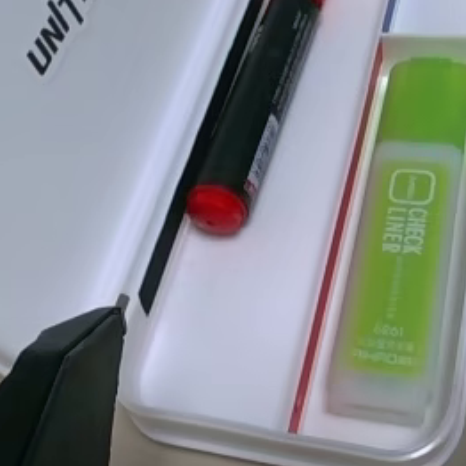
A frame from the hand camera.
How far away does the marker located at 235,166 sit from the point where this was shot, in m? 0.200 metres
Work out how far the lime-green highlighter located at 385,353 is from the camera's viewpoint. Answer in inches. 6.6 inches
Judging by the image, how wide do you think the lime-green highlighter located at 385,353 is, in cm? 2.4 centimetres
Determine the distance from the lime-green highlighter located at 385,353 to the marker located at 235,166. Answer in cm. 7.1 centimetres
